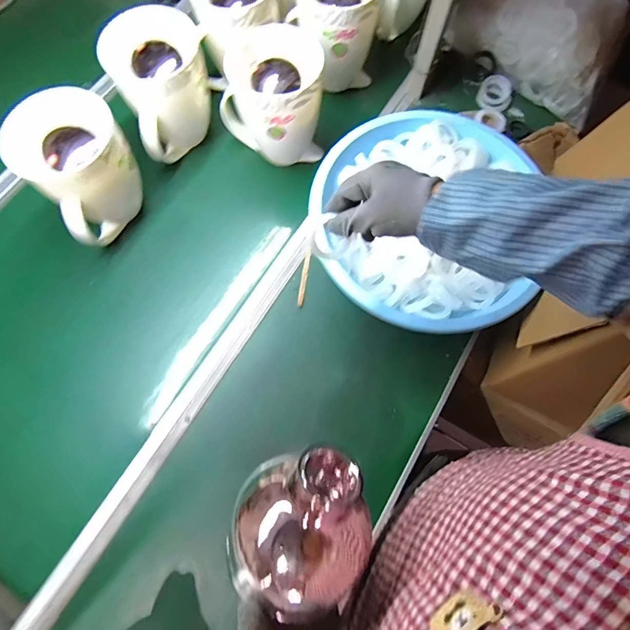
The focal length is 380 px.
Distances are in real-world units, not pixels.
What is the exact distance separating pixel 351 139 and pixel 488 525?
580 mm

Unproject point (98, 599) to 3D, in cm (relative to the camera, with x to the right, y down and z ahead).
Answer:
(-29.9, 39.3, 52.4)

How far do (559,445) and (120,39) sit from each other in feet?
2.642

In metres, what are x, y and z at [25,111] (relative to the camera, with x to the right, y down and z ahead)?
(-0.409, -0.288, 0.535)

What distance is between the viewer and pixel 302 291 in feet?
2.203

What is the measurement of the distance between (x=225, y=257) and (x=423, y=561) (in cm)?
73.5

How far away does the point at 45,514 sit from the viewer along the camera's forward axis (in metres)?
0.610

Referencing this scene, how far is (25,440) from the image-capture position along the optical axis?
25.41 inches

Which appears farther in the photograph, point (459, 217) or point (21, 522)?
point (21, 522)

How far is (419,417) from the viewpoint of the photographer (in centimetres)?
62.7

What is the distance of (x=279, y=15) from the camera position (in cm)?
73.2

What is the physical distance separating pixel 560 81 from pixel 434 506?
861mm

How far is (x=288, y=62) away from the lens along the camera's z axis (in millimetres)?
630

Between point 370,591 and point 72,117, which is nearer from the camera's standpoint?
point 370,591

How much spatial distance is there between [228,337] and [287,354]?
10.5cm

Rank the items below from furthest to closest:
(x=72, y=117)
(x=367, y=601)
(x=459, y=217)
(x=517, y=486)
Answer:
1. (x=72, y=117)
2. (x=367, y=601)
3. (x=459, y=217)
4. (x=517, y=486)

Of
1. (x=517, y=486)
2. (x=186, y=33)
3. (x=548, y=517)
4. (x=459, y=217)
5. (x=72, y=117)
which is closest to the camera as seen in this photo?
(x=548, y=517)

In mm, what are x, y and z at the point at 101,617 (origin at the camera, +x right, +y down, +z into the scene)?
(-293, 415, 520)

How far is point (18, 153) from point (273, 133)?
0.373m

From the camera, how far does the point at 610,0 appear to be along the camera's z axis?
74.2 cm

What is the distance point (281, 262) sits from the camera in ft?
2.206

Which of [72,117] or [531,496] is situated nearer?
[531,496]

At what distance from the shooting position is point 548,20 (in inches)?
28.04
